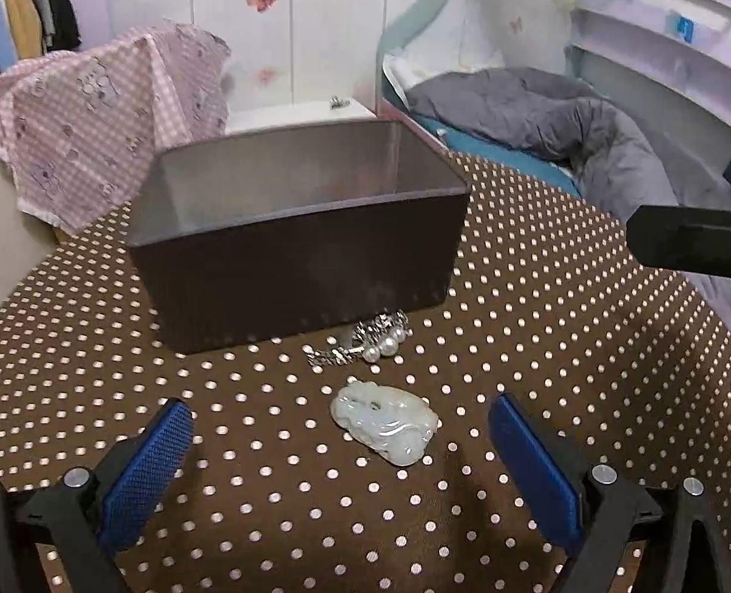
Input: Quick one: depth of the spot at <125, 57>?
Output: 54.5 cm
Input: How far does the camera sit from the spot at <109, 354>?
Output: 15.6 cm
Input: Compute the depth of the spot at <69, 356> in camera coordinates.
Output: 15.2 cm
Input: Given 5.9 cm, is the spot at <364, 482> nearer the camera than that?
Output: Nope
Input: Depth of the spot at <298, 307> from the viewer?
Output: 16.0 cm
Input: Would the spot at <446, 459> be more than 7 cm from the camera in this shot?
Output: Yep
